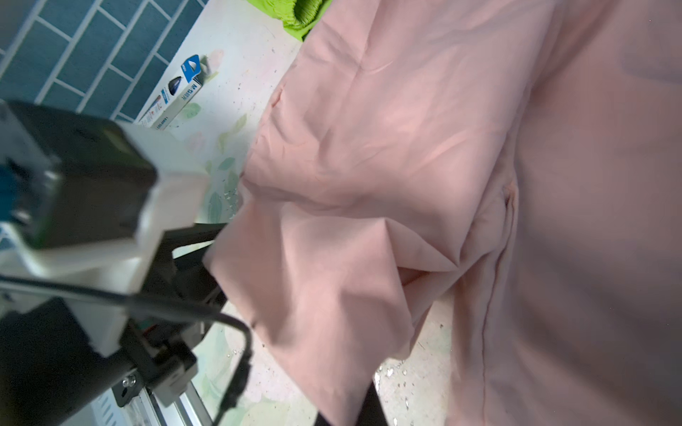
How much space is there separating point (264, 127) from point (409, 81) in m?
0.13

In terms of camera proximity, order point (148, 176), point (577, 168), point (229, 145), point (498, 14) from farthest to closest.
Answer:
point (229, 145) > point (577, 168) > point (498, 14) > point (148, 176)

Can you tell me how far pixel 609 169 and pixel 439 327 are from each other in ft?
0.51

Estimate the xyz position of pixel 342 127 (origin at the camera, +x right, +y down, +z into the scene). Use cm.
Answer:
(-0.3, -7.2, 19.6)

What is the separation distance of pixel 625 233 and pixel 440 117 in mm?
141

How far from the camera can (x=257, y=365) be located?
23.9 cm

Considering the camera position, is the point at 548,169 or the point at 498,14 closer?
the point at 498,14

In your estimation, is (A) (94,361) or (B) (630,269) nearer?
(A) (94,361)

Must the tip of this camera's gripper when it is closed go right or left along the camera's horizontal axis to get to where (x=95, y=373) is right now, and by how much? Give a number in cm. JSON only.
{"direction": "left", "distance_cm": 10.2}

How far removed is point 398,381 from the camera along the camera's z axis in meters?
0.19

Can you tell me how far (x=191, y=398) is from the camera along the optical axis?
10.27 inches

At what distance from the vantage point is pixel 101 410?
30.4cm

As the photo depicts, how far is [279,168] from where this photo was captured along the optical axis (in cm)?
20.8

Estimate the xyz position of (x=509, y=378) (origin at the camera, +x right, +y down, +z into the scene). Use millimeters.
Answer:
(109, 99, 161)

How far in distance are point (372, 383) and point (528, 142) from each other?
0.20 meters

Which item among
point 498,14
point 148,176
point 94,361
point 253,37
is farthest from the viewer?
point 253,37

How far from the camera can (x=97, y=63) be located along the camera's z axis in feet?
1.34

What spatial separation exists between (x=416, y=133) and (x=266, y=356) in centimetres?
23.1

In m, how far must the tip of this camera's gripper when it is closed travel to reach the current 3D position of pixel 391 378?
0.12

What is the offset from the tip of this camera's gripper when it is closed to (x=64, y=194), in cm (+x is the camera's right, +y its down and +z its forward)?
(-6.9, -5.7, -3.5)

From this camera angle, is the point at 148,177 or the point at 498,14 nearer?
the point at 148,177

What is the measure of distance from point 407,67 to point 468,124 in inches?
2.68

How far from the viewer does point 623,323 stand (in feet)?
0.48

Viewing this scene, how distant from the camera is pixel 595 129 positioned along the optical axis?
0.17m

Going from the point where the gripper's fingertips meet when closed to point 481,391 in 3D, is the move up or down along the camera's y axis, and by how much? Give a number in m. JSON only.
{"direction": "down", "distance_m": 0.058}

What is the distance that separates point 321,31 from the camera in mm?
217

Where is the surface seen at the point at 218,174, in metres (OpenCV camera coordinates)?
(-0.169, -0.058, 0.318)
